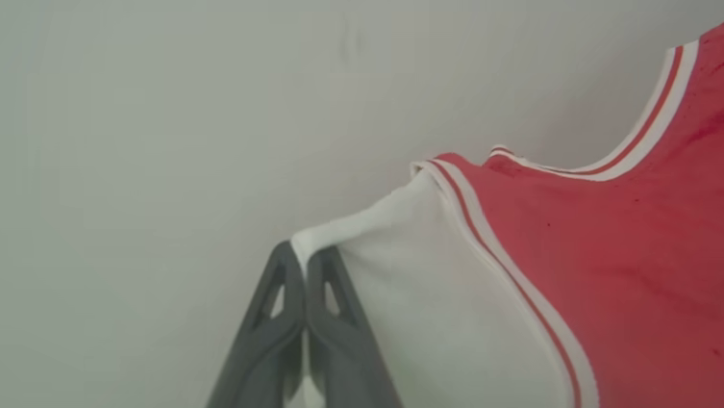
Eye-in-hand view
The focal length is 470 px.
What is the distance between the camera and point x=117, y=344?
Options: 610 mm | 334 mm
334 mm
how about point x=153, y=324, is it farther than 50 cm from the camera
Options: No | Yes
No
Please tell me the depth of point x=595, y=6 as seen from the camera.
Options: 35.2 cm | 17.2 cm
35.2 cm
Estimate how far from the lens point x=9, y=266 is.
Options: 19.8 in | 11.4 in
11.4 in
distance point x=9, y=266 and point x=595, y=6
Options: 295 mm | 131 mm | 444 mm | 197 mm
444 mm
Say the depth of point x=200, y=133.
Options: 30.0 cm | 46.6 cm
30.0 cm
